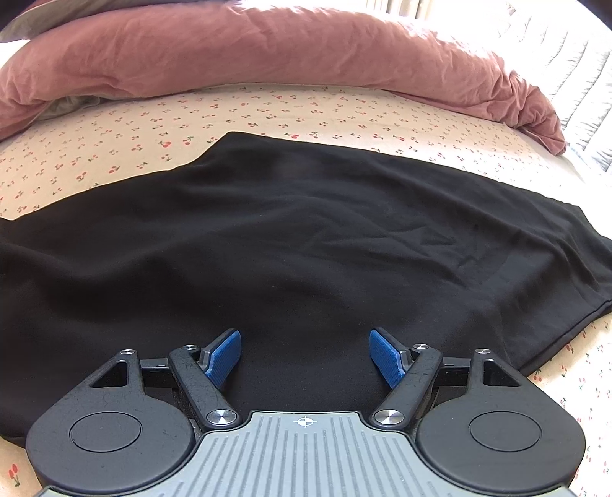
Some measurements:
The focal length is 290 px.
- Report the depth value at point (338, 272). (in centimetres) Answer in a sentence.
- Along the camera's viewing axis, point (338, 272) is 18.8 centimeters out.
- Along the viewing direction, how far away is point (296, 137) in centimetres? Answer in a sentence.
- Along the camera's viewing axis, point (296, 137) is 32.4 centimeters out.
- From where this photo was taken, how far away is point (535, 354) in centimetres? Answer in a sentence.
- From the viewpoint of this photo, point (535, 354) is 15.9 centimeters away.
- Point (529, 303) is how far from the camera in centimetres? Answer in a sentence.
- In camera coordinates, point (529, 303) has a depth of 19.4 centimeters.
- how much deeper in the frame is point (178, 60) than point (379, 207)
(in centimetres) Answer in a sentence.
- In this image, point (178, 60) is behind point (379, 207) by roughly 9.1 centimeters.
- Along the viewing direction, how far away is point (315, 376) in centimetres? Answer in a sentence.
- From where the picture was taken, point (315, 376) is about 13.5 centimeters away.
